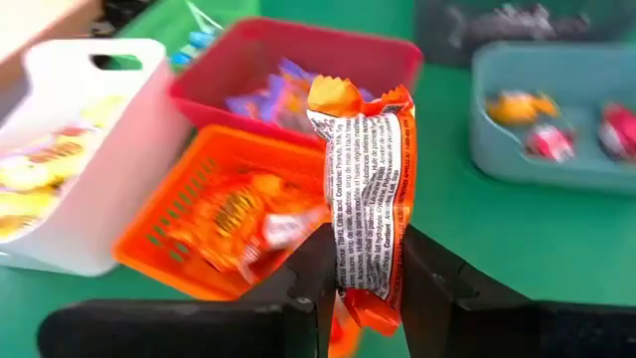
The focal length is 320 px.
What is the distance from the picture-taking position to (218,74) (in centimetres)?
30.7

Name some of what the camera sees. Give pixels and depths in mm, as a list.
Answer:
- orange-wrapped candy (365,200): 88 mm

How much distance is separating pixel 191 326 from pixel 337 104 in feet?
0.249

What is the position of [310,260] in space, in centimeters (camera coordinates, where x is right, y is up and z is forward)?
(-0.2, -1.8, 7.5)

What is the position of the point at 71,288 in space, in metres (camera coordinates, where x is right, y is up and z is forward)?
(-0.189, -0.081, 0.241)

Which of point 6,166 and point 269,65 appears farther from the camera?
point 269,65

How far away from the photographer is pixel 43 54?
0.293m

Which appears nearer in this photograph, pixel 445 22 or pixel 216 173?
pixel 216 173

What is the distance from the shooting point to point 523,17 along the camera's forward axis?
11.81 inches

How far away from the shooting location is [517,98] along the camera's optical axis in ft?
0.888

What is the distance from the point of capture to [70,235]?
199 mm

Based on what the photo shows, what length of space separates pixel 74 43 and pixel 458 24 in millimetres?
358

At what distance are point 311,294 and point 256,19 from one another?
314 mm

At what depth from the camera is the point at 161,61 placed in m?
0.266

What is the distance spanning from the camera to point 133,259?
0.185 metres

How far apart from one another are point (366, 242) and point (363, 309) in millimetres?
20

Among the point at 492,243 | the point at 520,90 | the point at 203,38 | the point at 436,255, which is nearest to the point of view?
the point at 436,255

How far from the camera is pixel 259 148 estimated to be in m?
0.235
